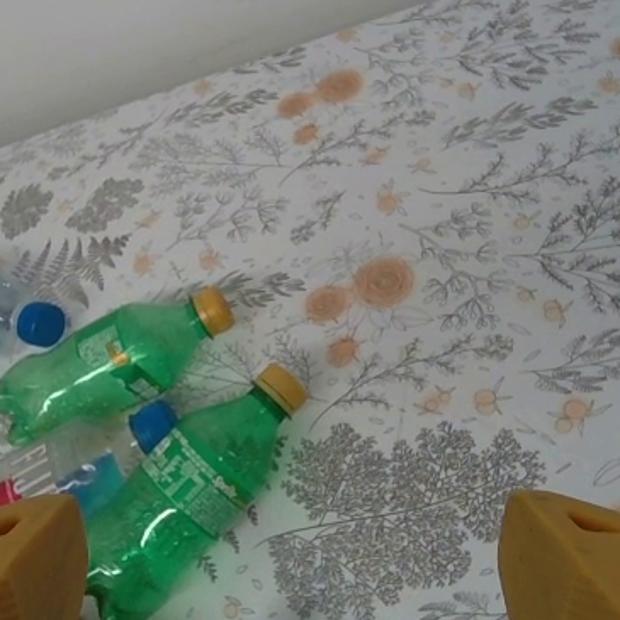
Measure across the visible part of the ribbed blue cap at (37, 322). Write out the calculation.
True size ≈ 3.4 cm
Edges: (17, 319), (65, 328)
Apparent size = √((65 - 17)² + (328 - 319)²) = 49 px
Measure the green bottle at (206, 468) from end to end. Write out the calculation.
True size ≈ 15.4 cm
Edges: (95, 596), (289, 374)
Apparent size = √((289 - 95)² + (596 - 374)²) = 295 px
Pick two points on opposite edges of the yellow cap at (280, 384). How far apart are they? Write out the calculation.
True size ≈ 2.8 cm
Edges: (264, 371), (301, 403)
Apparent size = √((301 - 264)² + (403 - 371)²) = 49 px
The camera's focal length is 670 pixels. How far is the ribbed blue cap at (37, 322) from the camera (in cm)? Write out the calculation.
Depth = focal length · true size / apparent size = 670 · 3.4 / 49 = 46.5 cm
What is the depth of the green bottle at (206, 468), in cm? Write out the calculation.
Depth = focal length · true size / apparent size = 670 · 15.4 / 295 = 35.0 cm
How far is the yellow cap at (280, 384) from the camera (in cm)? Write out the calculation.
Depth = focal length · true size / apparent size = 670 · 2.8 / 49 = 38.3 cm
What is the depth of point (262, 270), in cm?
48.1
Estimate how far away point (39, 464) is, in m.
0.382
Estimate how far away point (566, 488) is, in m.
0.341
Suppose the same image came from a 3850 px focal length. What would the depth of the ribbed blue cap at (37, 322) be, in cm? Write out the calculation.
Depth = focal length · true size / apparent size = 3850 · 3.4 / 49 = 267.1 cm
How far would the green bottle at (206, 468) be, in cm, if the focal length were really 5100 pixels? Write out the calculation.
Depth = focal length · true size / apparent size = 5100 · 15.4 / 295 = 266.2 cm
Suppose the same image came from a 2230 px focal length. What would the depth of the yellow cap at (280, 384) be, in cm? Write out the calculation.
Depth = focal length · true size / apparent size = 2230 · 2.8 / 49 = 127.4 cm
